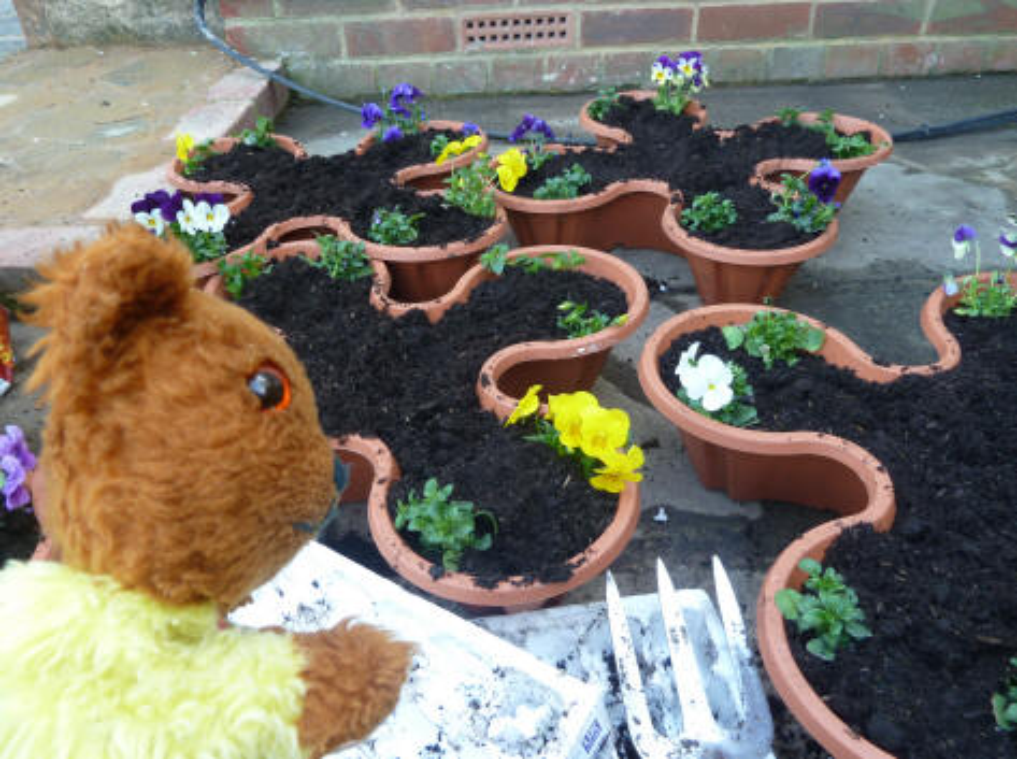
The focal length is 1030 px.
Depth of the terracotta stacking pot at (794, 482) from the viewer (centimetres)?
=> 82.7 cm
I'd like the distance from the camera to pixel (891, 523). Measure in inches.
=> 28.9 in
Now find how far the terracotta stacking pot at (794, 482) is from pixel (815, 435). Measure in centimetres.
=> 6.1 cm
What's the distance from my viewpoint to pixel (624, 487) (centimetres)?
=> 72.9 cm
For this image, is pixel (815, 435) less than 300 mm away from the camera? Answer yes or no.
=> no
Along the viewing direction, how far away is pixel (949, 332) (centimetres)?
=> 89.3 cm
